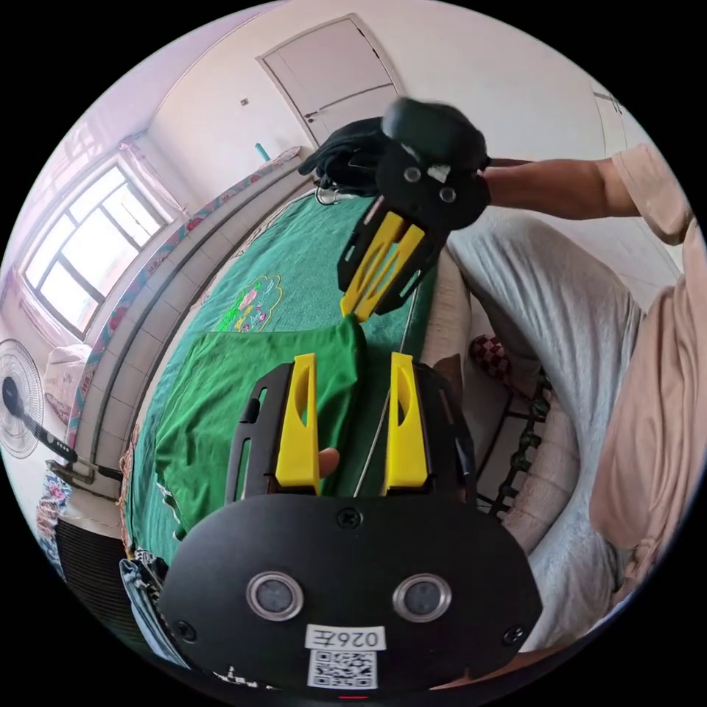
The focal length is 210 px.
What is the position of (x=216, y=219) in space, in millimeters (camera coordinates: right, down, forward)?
(-1029, -1035, 1110)

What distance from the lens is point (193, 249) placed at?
102.9cm

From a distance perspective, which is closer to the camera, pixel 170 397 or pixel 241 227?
pixel 170 397

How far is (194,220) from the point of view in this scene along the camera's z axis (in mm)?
966

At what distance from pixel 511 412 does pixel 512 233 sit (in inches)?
18.01

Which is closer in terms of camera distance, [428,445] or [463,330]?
[428,445]

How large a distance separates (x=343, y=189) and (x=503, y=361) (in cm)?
73.2

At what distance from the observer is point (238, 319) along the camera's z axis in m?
0.459

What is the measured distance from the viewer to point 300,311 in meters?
0.367

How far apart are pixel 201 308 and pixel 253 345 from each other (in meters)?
0.464

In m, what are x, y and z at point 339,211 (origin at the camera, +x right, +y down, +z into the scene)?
(-0.050, -0.462, 0.552)

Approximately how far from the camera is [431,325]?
0.827ft

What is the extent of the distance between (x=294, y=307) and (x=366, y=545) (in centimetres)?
39.2

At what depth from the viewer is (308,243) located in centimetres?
50.5

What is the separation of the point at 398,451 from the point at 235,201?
1973 millimetres

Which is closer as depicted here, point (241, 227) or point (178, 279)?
point (178, 279)

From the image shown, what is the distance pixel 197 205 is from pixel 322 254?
1.442m

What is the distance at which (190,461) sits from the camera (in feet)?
0.881

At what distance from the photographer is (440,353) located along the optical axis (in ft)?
0.788

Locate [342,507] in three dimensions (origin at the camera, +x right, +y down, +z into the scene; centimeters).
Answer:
(-0.4, 4.1, 4.8)

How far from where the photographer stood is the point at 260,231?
87.8cm

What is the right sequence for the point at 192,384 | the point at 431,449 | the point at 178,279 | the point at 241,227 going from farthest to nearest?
the point at 241,227
the point at 178,279
the point at 192,384
the point at 431,449

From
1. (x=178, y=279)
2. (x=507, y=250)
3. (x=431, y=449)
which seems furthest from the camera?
(x=178, y=279)
